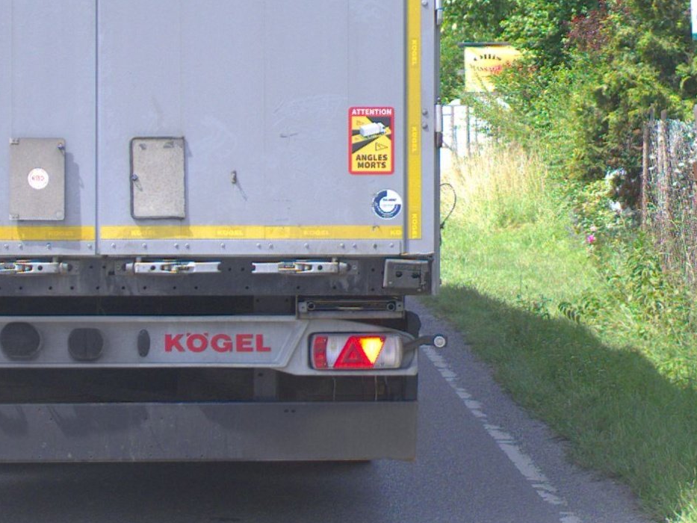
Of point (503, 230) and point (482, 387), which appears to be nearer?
point (482, 387)

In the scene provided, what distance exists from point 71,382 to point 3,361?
99 centimetres

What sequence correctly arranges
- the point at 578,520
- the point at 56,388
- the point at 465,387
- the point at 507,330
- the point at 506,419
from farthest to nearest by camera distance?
the point at 507,330, the point at 465,387, the point at 506,419, the point at 578,520, the point at 56,388

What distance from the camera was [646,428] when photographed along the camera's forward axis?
41.6 ft

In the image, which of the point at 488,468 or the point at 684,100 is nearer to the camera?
the point at 488,468

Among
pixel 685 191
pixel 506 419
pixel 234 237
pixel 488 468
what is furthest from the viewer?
pixel 685 191

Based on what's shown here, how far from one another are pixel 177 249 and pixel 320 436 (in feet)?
2.88

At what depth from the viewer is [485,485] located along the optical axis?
11737 millimetres

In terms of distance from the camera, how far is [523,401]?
15.5 meters

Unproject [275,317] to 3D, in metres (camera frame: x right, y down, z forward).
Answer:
(-0.34, 0.26, 11.77)

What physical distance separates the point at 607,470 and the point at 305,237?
3.11 m

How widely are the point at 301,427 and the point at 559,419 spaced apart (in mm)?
4838

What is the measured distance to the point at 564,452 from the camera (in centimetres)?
1296

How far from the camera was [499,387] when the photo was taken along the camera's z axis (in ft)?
53.9

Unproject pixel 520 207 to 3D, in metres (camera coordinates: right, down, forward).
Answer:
(2.65, -0.83, 39.55)

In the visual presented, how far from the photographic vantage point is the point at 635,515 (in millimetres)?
10754

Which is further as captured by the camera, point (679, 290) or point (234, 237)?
point (679, 290)

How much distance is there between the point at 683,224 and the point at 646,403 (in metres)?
9.25

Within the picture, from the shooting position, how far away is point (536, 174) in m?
40.1

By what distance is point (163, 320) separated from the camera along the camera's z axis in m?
14.9

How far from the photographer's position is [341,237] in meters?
9.33

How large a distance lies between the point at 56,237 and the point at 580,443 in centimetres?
461

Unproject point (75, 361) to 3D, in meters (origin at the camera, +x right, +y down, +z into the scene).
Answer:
(-1.02, 0.37, 9.54)
